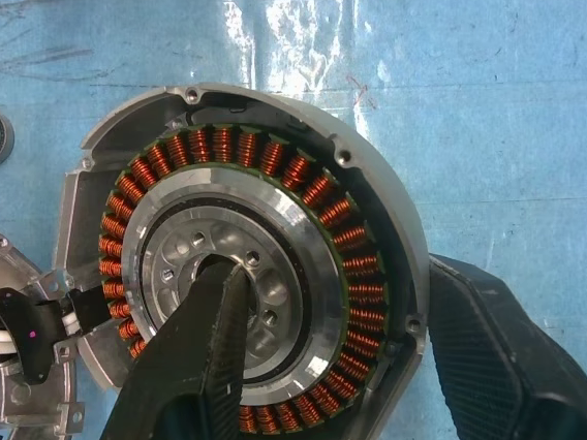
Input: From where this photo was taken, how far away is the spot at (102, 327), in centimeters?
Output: Depth: 11.1 centimeters.
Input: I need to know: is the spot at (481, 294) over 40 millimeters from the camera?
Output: yes
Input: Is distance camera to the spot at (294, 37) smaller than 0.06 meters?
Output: no
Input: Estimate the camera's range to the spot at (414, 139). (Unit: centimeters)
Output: Roughly 14.4 centimeters from the viewpoint.
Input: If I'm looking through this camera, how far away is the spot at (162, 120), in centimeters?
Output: It's 10.5 centimeters away.
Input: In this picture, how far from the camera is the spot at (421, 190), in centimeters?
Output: It's about 14.2 centimeters away.
